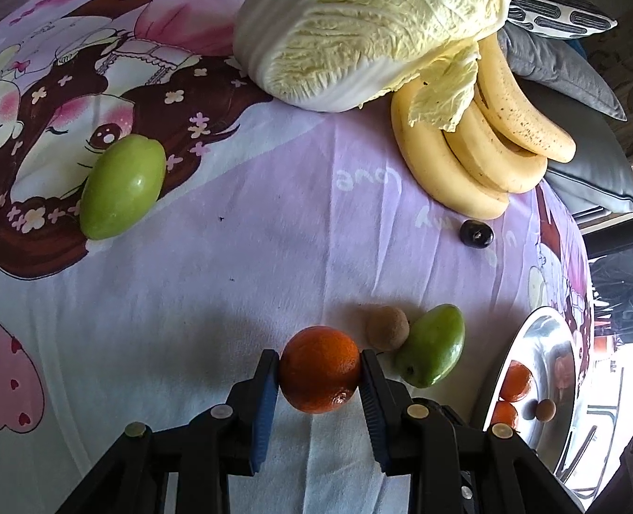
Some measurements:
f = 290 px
Work out whether the point at column 521, row 321 or the point at column 294, row 226 is the more distant one. Answer: the point at column 521, row 321
Tell me how far into the scene the point at column 124, row 292 sits, measured from the camera. (in centimeters) Answer: about 11.1 centimetres
Is it the case that the point at column 184, row 191 lies farther from the camera than the point at column 540, row 198? Answer yes or no. Answer: no
is the point at column 327, row 410 more distant from the lens than the point at column 182, row 55
Answer yes or no. Answer: no
Can you estimate how far the point at column 184, row 191 is from the point at column 124, row 292 in centimeters? Answer: about 5.8 centimetres
Taking depth into account, what's the distance between the point at column 540, row 198 and the point at column 521, row 321 in centimeters? Answer: about 21.9 centimetres
